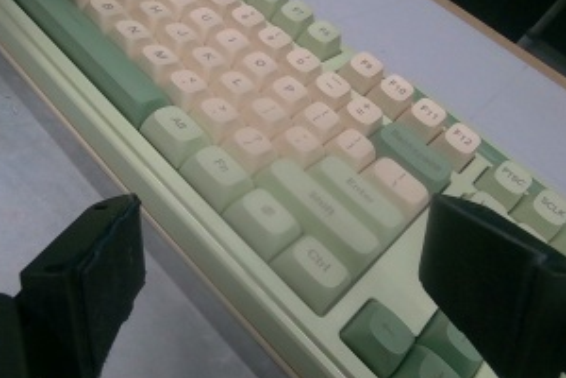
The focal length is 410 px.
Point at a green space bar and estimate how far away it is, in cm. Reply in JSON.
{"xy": [108, 67], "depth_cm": 15.9}
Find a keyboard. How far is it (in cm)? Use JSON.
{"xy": [282, 148], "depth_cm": 16.1}
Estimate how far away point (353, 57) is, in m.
0.200
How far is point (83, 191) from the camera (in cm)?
15.5
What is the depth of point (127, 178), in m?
0.151
